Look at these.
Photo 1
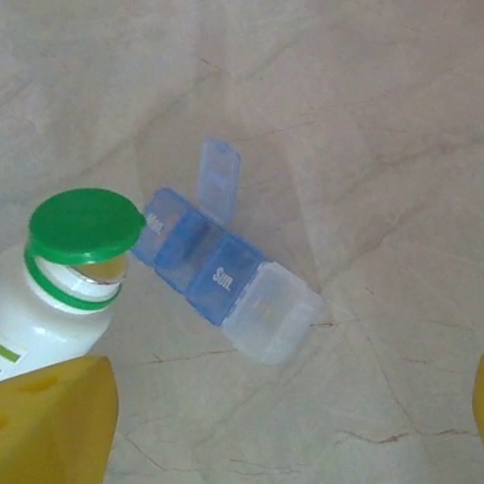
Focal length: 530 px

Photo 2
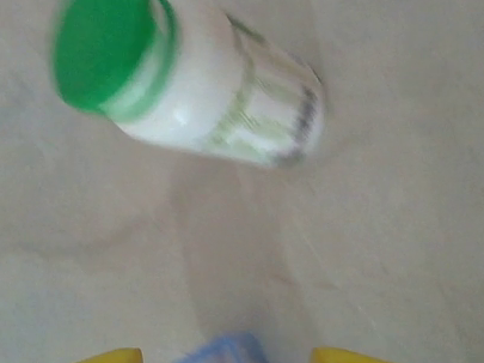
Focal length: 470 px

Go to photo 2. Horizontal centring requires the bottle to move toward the right.
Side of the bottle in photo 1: left.
